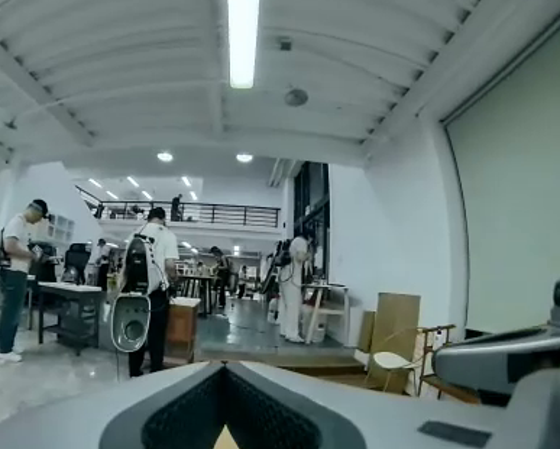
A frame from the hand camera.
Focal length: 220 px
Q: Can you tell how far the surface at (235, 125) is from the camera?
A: 2.63 m
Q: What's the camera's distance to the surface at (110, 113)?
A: 2.04 m
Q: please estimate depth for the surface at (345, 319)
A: 2.67 m
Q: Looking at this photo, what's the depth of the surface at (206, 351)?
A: 2.01 m
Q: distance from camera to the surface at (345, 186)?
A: 3.70 m
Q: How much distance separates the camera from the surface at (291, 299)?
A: 2.82 m
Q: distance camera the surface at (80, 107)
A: 1.79 m
